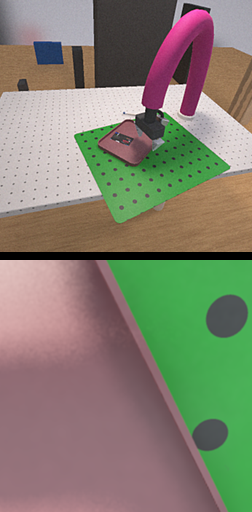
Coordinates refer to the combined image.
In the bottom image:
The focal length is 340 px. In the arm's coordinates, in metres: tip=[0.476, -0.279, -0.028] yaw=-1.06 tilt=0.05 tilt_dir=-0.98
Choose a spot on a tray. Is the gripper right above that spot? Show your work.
Tray: at (39, 398)
Going straight down, the gripper lands at: (93, 393)
Gap right in the picture ~ -0.019 m
Gap up in the picture ~ -0.001 m
Picture right, in the arm's axes = (cos(yaw), sin(yaw)) = (cos(-1.06), sin(-1.06)) = (0.489, -0.872)
Picture up, in the arm's axes = (-sin(yaw), cos(yaw)) = (0.872, 0.489)
Move = gap right * picture right + gap up * picture up = -0.019 * (0.489, -0.872) + (-0.001) * (0.872, 0.489) = (-0.010, 0.016) m
New position = tip + move = (0.476, -0.279) + (-0.010, 0.016) = (0.466, -0.263) m
Length of the move = sqrt((-0.010)**2 + 0.016**2) = 0.019 m
Lined up (within 0.02 m)? 0.019 < 0.02, so yes
